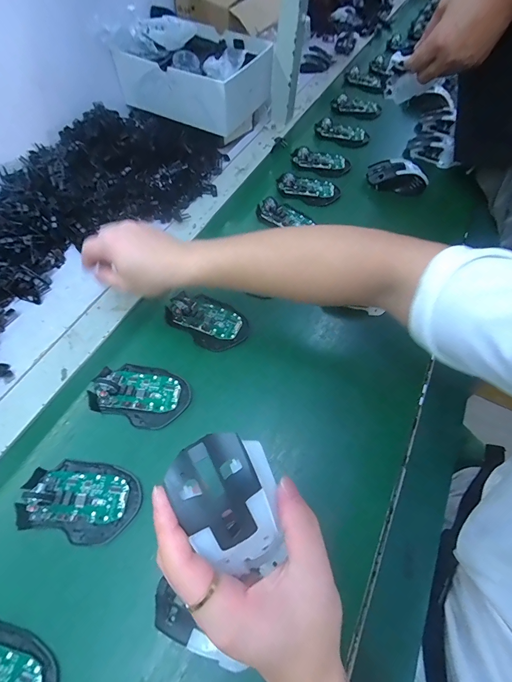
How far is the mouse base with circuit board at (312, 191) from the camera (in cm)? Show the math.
Edge pixels: (276, 183), (340, 196)
Actual size ≈ 11.9 cm
Size in the image = √((340 − 276)² + (196 − 183)²) = 65 px
Focal length ≈ 330 px
Depth = focal length × actual size / size in the image = 330 × 11.9 / 65 = 60.4 cm
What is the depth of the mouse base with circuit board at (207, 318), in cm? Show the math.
Edge pixels: (170, 298), (241, 343)
Actual size ≈ 11.6 cm
Size in the image = √((241 − 170)² + (343 − 298)²) = 84 px
Depth = focal length × actual size / size in the image = 330 × 11.6 / 84 = 45.6 cm
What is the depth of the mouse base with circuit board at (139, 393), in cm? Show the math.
Edge pixels: (94, 378), (183, 412)
Actual size ≈ 11.5 cm
Size in the image = √((183 − 94)² + (412 − 378)²) = 95 px
Depth = focal length × actual size / size in the image = 330 × 11.5 / 95 = 39.9 cm
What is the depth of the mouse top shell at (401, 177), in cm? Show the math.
Edge pixels: (367, 171), (428, 183)
Actual size ≈ 11.8 cm
Size in the image = √((428 − 367)² + (183 − 171)²) = 62 px
Depth = focal length × actual size / size in the image = 330 × 11.8 / 62 = 62.8 cm
